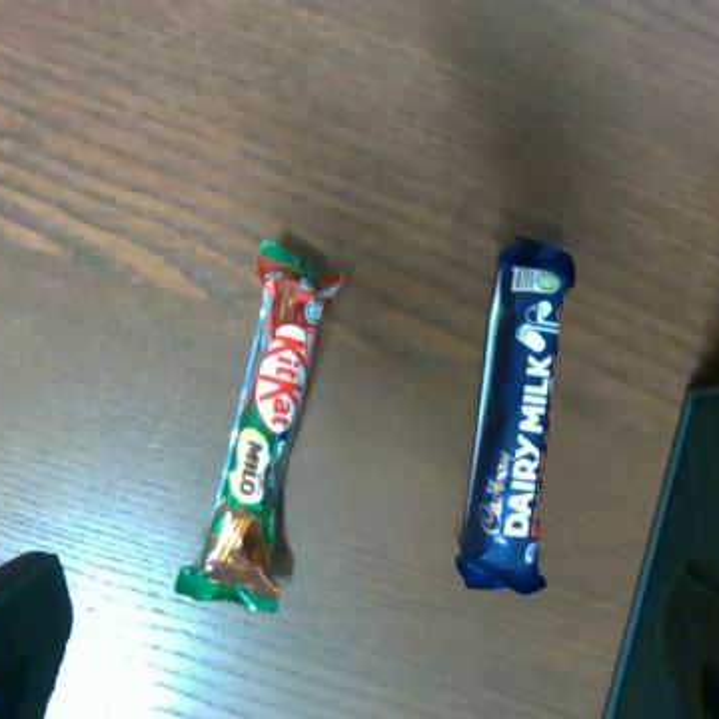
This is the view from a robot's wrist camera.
If every pixel's x is replaced by the image width minus x, which side of the blue Dairy Milk bar located at (520, 418) does the KitKat bar located at (266, 432) land on, right or left?
=> Right.
If a scanner moves across this frame left to right, which of the blue Dairy Milk bar located at (520, 418) or the KitKat bar located at (266, 432) gets scanned earlier?
=> The KitKat bar.
